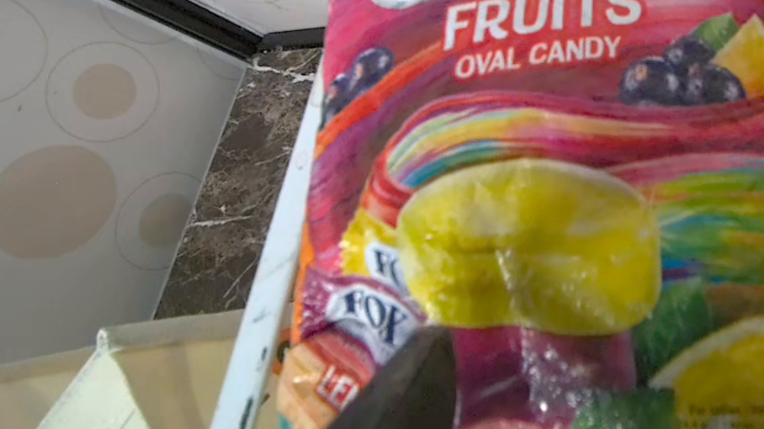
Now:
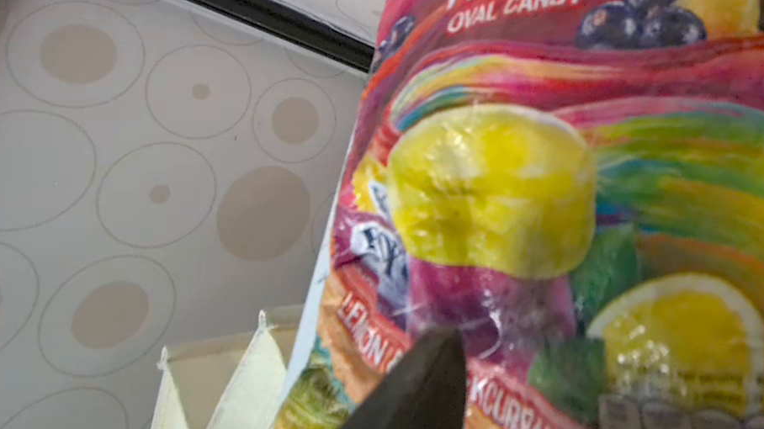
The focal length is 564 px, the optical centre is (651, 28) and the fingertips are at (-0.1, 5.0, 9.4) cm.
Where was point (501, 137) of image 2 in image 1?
[539, 194]
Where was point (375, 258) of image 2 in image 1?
[358, 324]
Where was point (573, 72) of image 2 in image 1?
[622, 129]
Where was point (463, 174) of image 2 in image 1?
[491, 232]
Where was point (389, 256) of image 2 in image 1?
[385, 321]
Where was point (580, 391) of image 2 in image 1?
out of view
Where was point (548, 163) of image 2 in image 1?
[602, 221]
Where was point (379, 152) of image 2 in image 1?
[382, 211]
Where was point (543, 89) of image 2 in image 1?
[589, 145]
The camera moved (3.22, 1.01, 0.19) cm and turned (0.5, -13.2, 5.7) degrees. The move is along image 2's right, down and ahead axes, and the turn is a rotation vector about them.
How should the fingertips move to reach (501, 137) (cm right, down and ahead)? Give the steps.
In image 1: (539, 194)
Lens distortion: small
Without the rotation = (539, 194) rotated by (-0.5, 13.2, -5.7) degrees = (687, 201)
Parallax in x = 687 - 501 = 186 px
Pixels from centre = 687 - 651 = 36 px
Depth = (focal length * move right - pixels from centre * move ahead) / parallax = (564 * 3.22 - 36 * 0.19) / 186 = (1816.08 - 6.84) / 186 = 1809.24 / 186 = 9.7 cm
Right of the camera = (x - centre x) * depth / focal length = (501 - 651) * 9.7 / 564 = -2.6 cm
Down from the camera = (y - centre y) * depth / focal length = (137 - 28) * 9.7 / 564 = 1.9 cm
Offset = (right, down, depth) - fingertips = (-2.6, 1.9, 9.7) - (-0.1, 5.0, 9.4) = (-2.5, -3.1, 0.3) cm
Between the fingers? no
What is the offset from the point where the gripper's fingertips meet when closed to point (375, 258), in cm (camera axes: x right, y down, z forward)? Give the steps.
In image 1: (358, 324)
Lens distortion: small
Without the rotation = (358, 324) rotated by (-0.5, 13.2, -5.7) degrees = (534, 326)
Parallax in x = 534 - 375 = 159 px
Pixels from centre = 534 - 651 = -117 px
Depth = (focal length * move right - pixels from centre * move ahead) / parallax = (564 * 3.22 - (-117) * 0.19) / 159 = (1816.08 - (-22.23)) / 159 = 1838.31 / 159 = 11.6 cm
Right of the camera ~ -5.7 cm
Down from the camera ~ 4.4 cm
Offset = (right, down, depth) - fingertips = (-5.7, 4.4, 11.6) - (-0.1, 5.0, 9.4) = (-5.6, -0.6, 2.2) cm
Between the fingers? no
